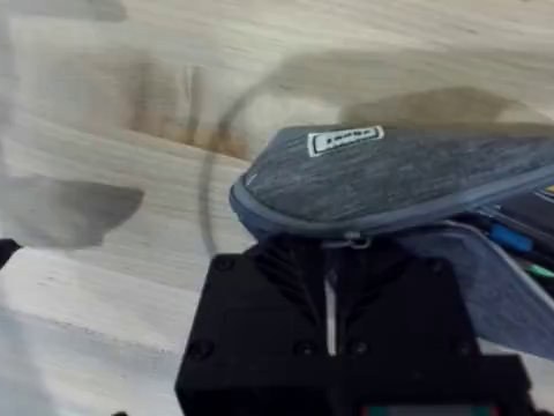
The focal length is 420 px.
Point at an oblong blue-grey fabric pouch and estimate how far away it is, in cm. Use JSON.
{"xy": [342, 184], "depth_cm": 18.4}
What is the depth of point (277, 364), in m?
0.118
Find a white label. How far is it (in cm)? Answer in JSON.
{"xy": [324, 142], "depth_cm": 20.0}
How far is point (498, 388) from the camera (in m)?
0.100
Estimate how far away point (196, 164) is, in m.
0.254
